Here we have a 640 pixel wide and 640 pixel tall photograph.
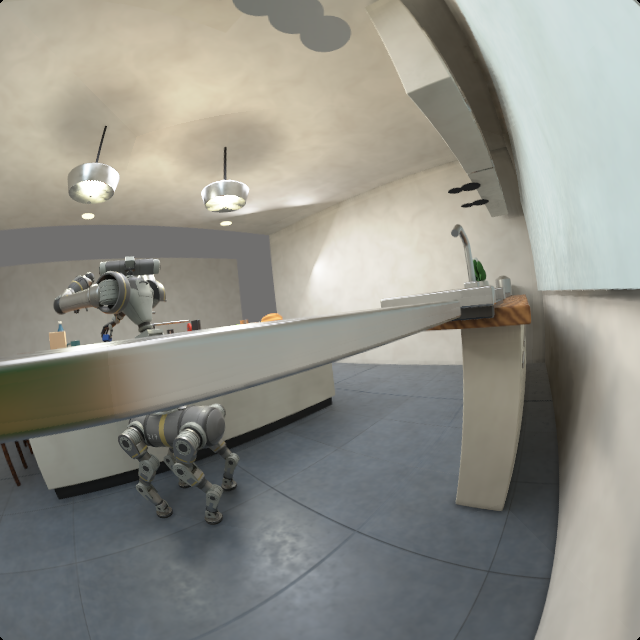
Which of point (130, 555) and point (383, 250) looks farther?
point (383, 250)

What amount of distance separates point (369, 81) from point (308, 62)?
60.1 centimetres

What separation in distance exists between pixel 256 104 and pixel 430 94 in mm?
1797

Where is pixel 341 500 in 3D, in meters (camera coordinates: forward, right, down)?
(1.184, 0.111, 0.930)

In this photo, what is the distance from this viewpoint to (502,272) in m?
3.01

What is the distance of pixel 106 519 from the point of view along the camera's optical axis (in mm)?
860

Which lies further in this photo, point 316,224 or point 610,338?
point 316,224

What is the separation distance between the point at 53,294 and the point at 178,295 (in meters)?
3.49

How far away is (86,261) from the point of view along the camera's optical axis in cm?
481.4

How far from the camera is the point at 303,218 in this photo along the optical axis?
541.6 cm

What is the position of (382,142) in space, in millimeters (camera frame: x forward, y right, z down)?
(2816, 777, -2206)

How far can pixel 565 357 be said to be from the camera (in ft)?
3.71

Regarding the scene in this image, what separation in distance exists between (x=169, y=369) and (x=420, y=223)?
4.23 metres

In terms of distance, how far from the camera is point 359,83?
1777 mm

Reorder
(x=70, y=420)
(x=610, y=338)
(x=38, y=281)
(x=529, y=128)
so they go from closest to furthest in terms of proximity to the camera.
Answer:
(x=70, y=420), (x=610, y=338), (x=529, y=128), (x=38, y=281)

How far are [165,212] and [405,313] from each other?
15.781 ft

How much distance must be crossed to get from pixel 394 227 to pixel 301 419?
3.21m

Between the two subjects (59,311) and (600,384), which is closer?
(600,384)

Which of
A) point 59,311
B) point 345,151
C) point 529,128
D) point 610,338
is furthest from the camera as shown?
point 345,151

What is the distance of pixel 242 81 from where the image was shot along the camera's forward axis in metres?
1.60

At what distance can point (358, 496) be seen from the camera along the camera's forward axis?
1199mm

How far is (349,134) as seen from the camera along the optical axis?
2.63m

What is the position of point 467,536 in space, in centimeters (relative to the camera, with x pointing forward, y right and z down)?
(73.9, 60.1, 88.2)
